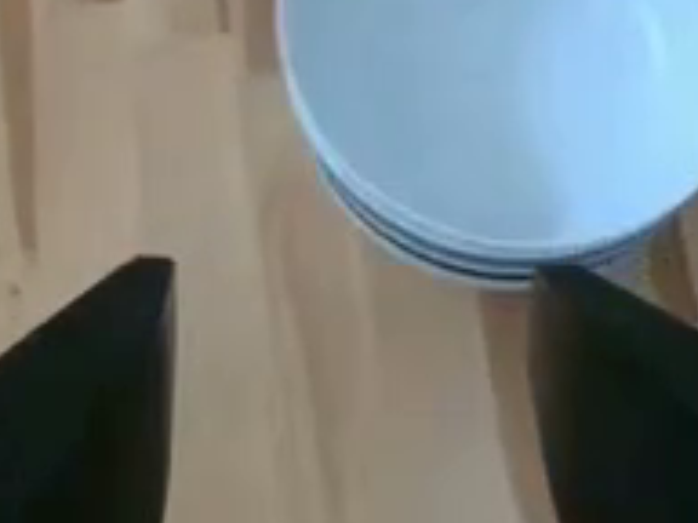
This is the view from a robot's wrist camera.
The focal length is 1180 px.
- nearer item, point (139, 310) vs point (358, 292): point (139, 310)
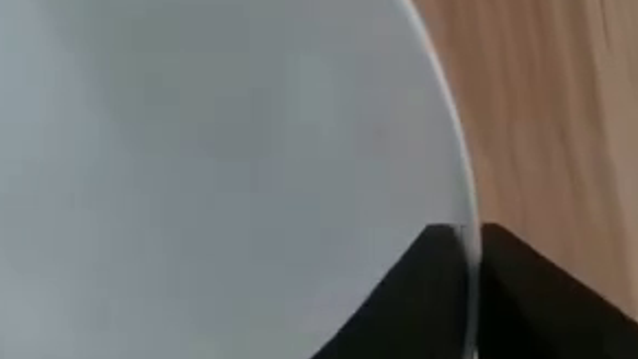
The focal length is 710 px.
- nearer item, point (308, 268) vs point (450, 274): point (450, 274)
